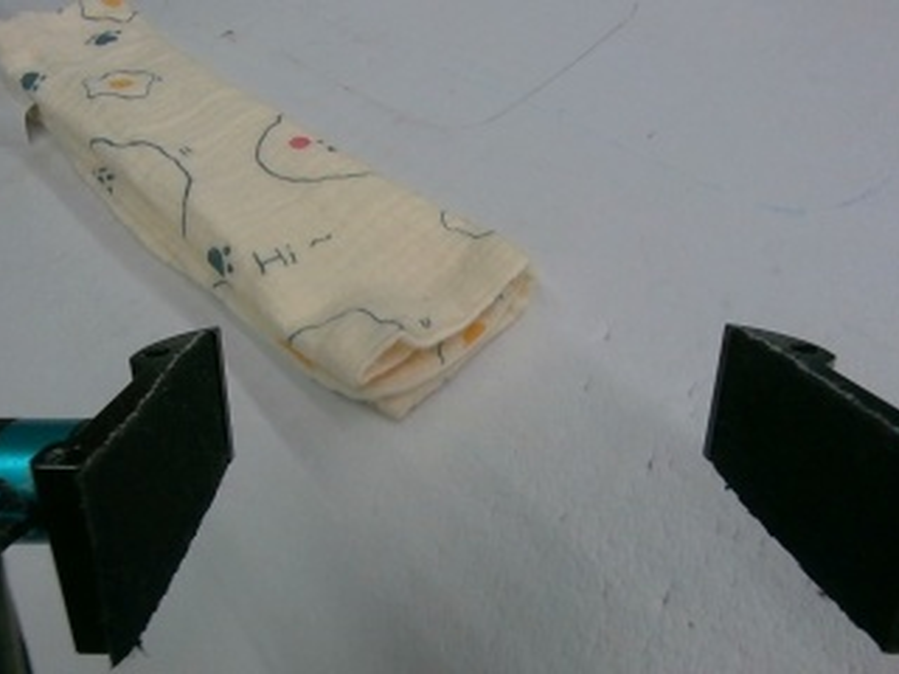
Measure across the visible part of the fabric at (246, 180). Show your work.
True size ≈ 6.8 cm
Edges: (188, 274), (285, 119)
Size in the image = √((285 − 188)² + (274 − 119)²) = 183 px
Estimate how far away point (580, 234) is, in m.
0.211
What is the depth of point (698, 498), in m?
0.154
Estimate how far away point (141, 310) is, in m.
0.212
